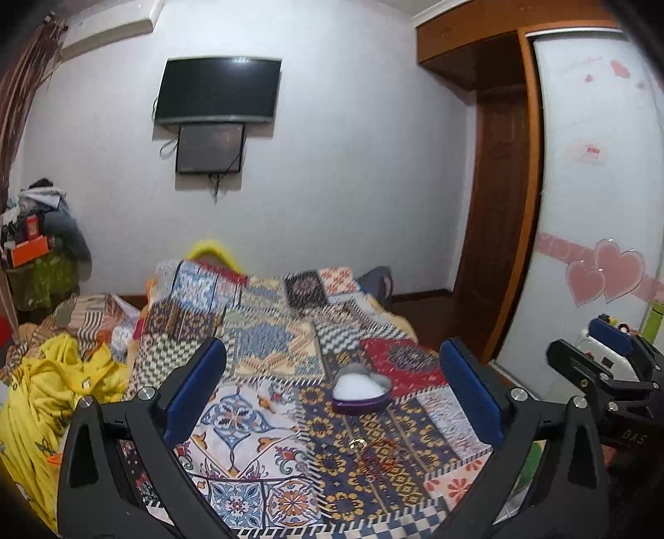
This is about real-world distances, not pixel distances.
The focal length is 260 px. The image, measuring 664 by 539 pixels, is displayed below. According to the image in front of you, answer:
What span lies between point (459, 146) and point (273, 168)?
1.621 m

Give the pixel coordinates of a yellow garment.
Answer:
(45, 398)

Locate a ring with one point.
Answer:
(356, 445)

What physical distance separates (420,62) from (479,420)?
2278mm

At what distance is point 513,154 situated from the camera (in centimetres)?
147.4

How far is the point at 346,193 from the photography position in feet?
5.463

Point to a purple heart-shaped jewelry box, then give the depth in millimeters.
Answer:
(362, 393), 374 millimeters

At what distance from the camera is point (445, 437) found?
279 mm

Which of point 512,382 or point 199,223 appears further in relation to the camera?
point 199,223

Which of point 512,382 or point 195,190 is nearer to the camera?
point 512,382

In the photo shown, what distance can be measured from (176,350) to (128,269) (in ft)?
4.024

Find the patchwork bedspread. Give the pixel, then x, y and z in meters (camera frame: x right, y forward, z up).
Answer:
(257, 344), at (-0.158, 0.503, -0.162)

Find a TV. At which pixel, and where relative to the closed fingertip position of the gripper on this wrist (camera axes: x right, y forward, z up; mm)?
(218, 89), offset (-658, 960, 1053)

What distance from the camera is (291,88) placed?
129.7cm

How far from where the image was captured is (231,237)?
4.864ft

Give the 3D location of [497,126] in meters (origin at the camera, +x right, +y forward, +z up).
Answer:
(1.374, 1.558, 1.178)

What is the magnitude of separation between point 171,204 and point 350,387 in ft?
4.753

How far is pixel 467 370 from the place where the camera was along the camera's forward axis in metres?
0.085

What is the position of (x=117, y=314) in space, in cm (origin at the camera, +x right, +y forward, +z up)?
(-84.9, 72.7, -18.4)

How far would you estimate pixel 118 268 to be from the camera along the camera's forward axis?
122.5 cm

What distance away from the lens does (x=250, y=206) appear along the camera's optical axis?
1466 millimetres

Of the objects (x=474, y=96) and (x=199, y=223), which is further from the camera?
(x=474, y=96)
